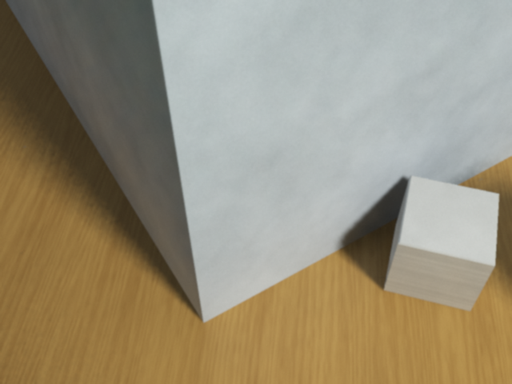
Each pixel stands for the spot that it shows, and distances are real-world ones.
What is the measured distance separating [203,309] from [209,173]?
0.332 ft

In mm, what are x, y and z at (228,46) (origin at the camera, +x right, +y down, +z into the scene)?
(-9, -48, 202)

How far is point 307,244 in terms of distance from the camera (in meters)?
0.330

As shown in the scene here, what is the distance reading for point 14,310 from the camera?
33.2 cm

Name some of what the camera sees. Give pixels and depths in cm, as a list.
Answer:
- cube (443, 243): 30.2 cm

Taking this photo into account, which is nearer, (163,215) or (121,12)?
(121,12)

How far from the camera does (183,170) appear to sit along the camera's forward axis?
233mm

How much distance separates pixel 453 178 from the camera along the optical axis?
0.375m

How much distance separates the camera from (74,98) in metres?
0.401

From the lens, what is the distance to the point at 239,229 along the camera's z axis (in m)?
0.282

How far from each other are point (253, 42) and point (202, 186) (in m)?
0.065

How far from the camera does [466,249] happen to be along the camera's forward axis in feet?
0.982

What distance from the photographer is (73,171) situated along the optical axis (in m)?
0.395

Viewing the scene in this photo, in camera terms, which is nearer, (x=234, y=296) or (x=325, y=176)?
(x=325, y=176)

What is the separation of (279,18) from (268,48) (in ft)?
0.037

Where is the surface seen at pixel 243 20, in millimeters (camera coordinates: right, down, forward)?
(-4, -55, 198)

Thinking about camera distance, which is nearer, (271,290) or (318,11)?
(318,11)

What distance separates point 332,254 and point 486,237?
0.087 meters
